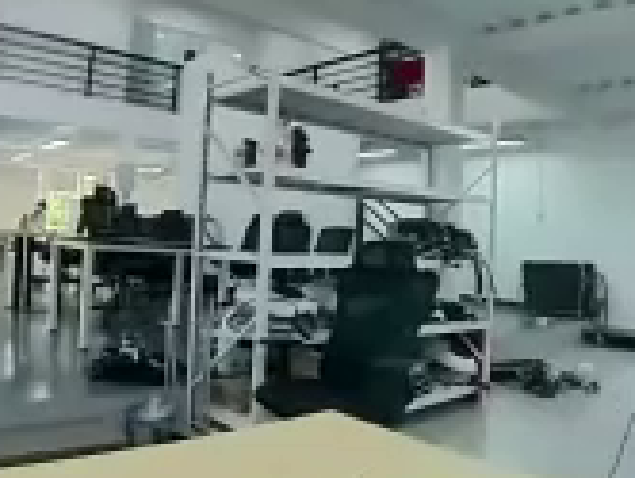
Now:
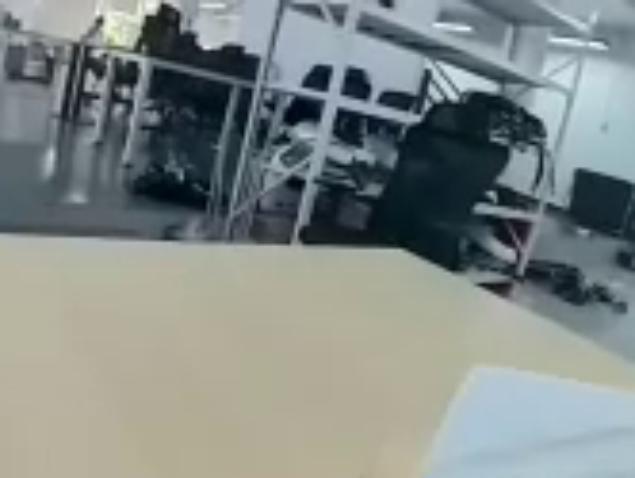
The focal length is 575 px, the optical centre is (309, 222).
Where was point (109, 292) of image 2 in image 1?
out of view
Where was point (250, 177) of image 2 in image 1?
[202, 345]
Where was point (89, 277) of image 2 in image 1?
out of view
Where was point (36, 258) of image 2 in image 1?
out of view
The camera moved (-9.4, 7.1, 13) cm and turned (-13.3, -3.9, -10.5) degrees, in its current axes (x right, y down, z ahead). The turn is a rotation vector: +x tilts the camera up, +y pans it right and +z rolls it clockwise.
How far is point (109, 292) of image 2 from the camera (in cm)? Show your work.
Match in image 1: out of view, so can't triangulate
Depth ~ 58.6 cm
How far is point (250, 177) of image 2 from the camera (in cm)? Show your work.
Match in image 1: (202, 345)
Lens distortion: small
With the camera's turn undone = (202, 345) rotated by (13.3, 3.9, 10.5) degrees = (236, 193)
Parallax in y = 193 - 177 = 16 px
Pixels from centre = 193 - 222 = -29 px
Depth = (focal length * move down - pixels from centre * move ahead) / parallax = (575 * 7.1 - (-29) * 13) / 16 = (4082.5 - (-377)) / 16 = 4459.5 / 16 = 278.7 cm
